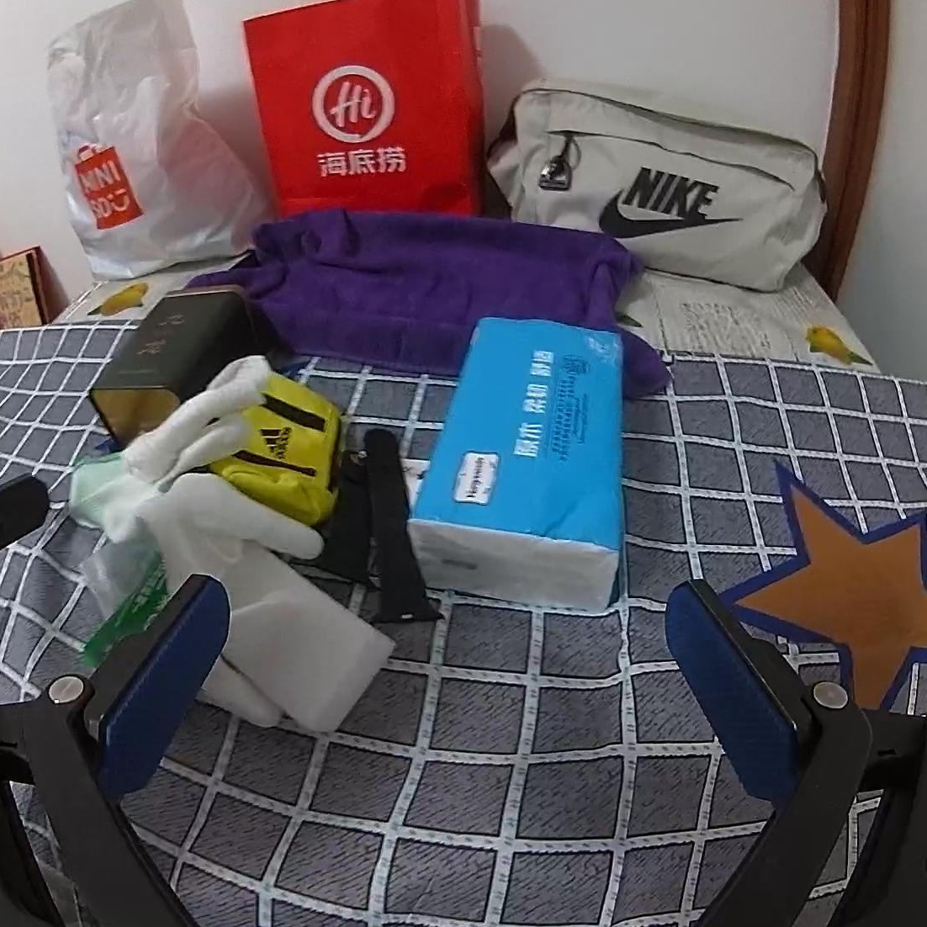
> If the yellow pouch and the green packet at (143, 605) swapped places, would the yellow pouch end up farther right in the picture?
No.
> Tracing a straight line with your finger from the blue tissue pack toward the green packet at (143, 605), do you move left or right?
Left.
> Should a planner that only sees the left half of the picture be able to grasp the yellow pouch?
Yes.
